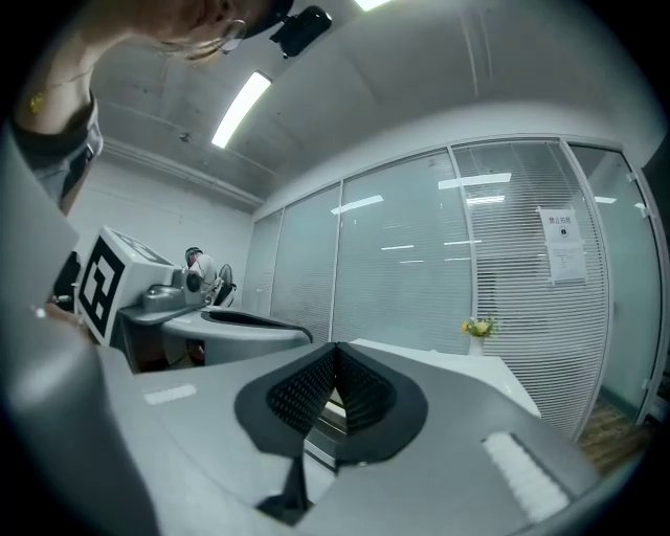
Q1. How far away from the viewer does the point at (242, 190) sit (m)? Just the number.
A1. 2.6

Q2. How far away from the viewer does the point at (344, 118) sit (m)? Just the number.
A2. 1.8

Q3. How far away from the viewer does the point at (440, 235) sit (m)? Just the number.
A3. 1.0

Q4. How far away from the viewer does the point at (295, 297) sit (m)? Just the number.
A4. 1.8

